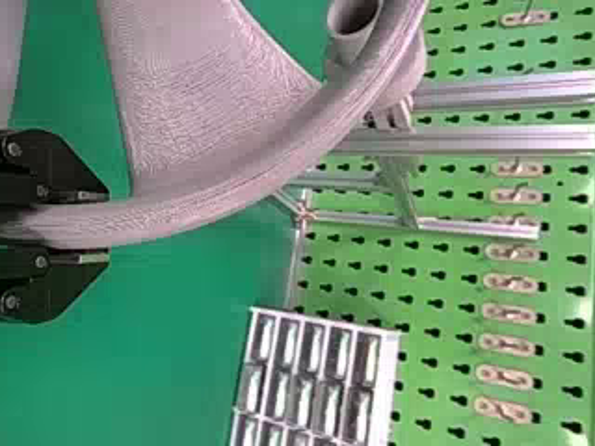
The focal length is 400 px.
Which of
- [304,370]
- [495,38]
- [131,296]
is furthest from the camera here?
[495,38]

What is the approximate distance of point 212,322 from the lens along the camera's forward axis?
1.792 feet

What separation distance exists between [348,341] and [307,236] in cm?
34.4

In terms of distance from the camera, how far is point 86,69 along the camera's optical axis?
34.3 centimetres

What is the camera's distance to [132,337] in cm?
40.7

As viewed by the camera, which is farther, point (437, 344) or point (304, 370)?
point (437, 344)

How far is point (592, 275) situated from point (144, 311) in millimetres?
684

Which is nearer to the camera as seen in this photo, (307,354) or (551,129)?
(551,129)

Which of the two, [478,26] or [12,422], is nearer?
[12,422]

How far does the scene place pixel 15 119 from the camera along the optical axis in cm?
29.0

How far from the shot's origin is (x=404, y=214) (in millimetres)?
689

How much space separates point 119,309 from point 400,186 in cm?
38.5

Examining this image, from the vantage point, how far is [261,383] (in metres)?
0.587

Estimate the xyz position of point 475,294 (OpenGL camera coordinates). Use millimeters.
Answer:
(308, -125, -721)

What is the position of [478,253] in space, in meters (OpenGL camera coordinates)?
(0.320, -0.055, -0.735)

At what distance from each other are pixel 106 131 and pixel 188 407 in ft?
1.156

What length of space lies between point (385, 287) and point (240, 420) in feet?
1.170

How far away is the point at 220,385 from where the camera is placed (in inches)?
22.37

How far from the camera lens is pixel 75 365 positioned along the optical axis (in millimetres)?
343

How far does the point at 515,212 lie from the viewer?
73.0 centimetres

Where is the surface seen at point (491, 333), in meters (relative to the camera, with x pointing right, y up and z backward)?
(0.325, -0.186, -0.693)

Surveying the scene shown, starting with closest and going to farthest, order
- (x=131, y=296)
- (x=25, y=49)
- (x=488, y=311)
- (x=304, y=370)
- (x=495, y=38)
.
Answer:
1. (x=25, y=49)
2. (x=131, y=296)
3. (x=304, y=370)
4. (x=488, y=311)
5. (x=495, y=38)

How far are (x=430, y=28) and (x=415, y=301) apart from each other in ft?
1.911
